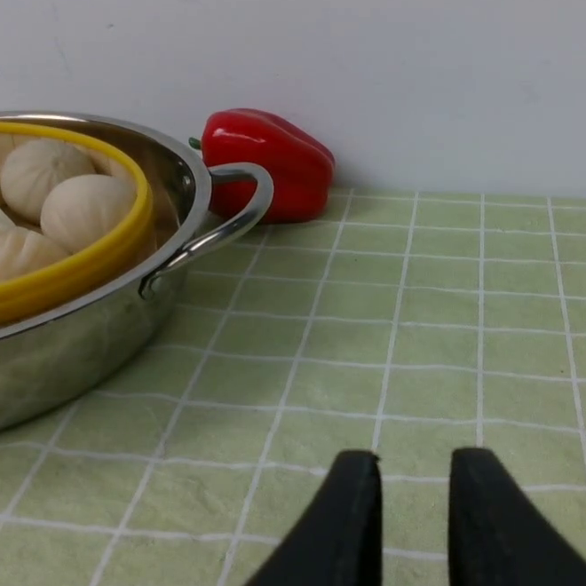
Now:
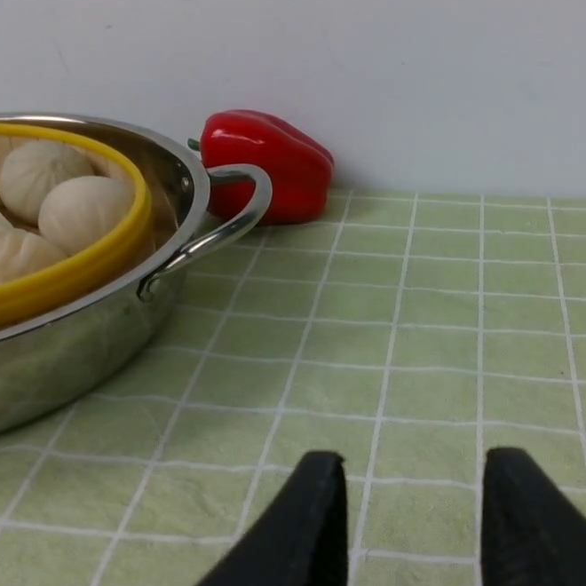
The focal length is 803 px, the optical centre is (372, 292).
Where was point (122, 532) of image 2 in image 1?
[124, 528]
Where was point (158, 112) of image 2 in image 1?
[159, 111]
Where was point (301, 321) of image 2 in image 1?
[302, 320]
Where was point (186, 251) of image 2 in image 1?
[188, 250]
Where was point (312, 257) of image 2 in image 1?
[313, 256]
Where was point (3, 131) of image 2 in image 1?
[5, 130]
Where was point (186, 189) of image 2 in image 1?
[188, 188]
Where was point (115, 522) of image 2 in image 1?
[117, 519]
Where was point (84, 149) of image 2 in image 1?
[86, 148]
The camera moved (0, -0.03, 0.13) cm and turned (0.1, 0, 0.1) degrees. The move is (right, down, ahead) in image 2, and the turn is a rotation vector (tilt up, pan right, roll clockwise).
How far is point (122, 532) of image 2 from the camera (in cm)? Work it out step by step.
Match in image 1: (124, 528)
Lens distortion: small
Without the rotation = (124, 528) rotated by (-0.1, 0, -0.1) degrees = (124, 530)
Shift in x = 124 − 122 = 2 px, too small to triangulate
Depth by eye ≈ 28.3 cm
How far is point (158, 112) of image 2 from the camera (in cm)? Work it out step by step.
Match in image 1: (159, 111)
Lens distortion: small
Without the rotation = (159, 111) rotated by (-0.1, 0, -0.1) degrees = (159, 113)
Shift in x = 159 − 158 = 1 px, too small to triangulate
Depth by eye ≈ 52.5 cm
